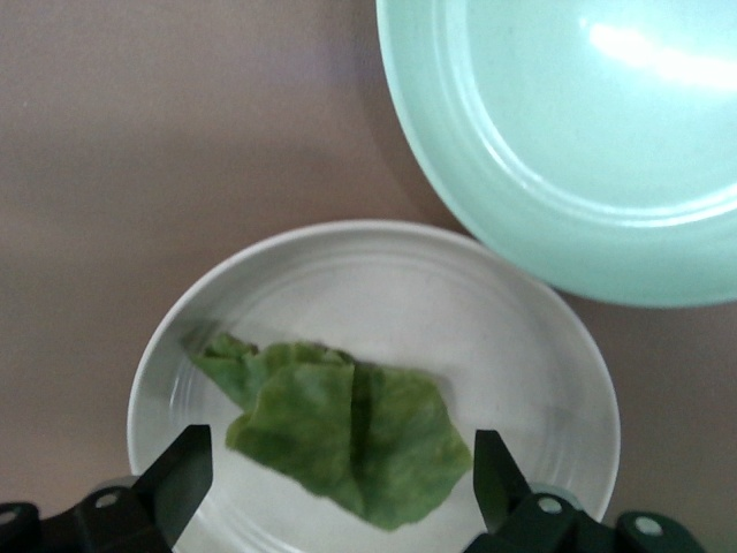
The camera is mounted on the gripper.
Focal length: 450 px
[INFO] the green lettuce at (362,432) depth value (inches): 6.8
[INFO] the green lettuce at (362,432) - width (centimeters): 5.0
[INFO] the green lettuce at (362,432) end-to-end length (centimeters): 11.5
